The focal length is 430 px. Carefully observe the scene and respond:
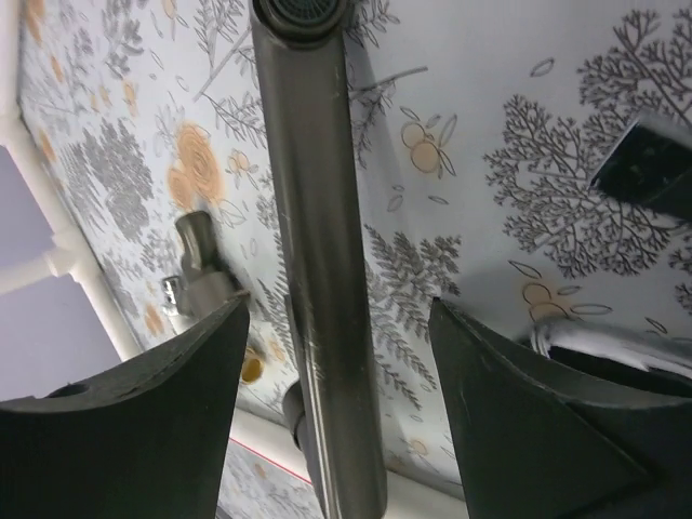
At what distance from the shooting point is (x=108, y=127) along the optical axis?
0.315 metres

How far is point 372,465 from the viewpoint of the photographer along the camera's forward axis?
6.07 inches

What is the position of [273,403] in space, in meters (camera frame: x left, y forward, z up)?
(0.052, 0.311, -0.105)

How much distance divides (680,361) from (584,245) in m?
0.033

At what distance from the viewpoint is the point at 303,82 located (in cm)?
12.1

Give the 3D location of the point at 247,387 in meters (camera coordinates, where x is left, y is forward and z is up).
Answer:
(0.078, 0.338, -0.101)

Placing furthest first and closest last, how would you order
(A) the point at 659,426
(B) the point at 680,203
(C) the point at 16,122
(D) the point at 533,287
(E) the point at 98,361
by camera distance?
1. (E) the point at 98,361
2. (C) the point at 16,122
3. (D) the point at 533,287
4. (B) the point at 680,203
5. (A) the point at 659,426

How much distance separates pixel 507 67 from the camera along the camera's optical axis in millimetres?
103

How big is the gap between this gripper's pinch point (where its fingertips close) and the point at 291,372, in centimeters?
13.3

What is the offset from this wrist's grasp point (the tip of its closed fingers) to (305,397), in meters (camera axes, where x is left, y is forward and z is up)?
(0.012, 0.002, -0.031)

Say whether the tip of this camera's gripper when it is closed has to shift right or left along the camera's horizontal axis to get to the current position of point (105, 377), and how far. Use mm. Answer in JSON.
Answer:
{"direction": "left", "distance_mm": 45}

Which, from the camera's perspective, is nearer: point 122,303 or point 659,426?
point 659,426

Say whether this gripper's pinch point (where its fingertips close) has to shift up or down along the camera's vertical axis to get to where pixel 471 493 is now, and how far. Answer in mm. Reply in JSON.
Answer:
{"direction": "down", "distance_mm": 42}

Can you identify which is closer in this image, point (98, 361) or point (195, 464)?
point (195, 464)

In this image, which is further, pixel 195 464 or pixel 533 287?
pixel 533 287

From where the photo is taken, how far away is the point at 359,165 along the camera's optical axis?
0.496 ft

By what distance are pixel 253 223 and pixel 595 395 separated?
0.595 feet

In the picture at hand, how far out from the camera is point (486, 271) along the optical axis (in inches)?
5.20

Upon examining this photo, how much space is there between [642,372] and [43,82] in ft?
1.610

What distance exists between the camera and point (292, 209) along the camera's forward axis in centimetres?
13.1

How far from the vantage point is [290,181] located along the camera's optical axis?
12.9cm

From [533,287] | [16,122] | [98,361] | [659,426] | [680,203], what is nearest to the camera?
[659,426]

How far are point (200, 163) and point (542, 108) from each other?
186 mm

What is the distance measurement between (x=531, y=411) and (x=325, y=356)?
0.078m

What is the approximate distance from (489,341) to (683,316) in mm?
44

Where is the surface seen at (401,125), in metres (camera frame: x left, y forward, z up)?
(-0.018, 0.132, 0.042)

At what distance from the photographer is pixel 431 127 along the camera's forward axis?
0.124 meters
